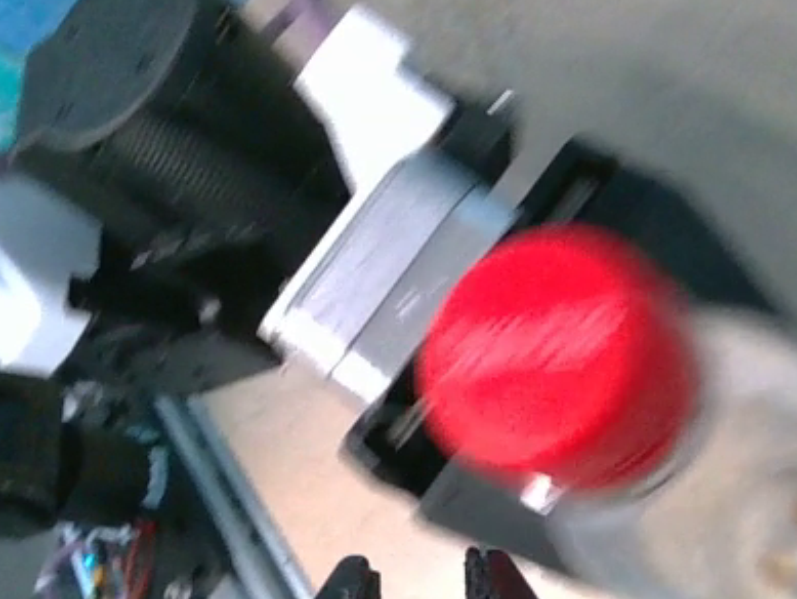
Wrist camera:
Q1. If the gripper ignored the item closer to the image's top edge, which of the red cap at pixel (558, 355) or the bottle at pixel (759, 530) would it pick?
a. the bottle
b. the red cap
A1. a.

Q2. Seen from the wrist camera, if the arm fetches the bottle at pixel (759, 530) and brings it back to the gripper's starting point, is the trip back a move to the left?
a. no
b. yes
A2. b.

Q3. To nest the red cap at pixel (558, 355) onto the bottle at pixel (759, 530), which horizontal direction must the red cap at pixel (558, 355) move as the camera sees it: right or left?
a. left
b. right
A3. b.

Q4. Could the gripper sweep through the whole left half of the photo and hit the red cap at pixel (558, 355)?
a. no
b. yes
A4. a.

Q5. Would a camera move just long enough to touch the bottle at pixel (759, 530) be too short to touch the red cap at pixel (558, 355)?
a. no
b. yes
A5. a.

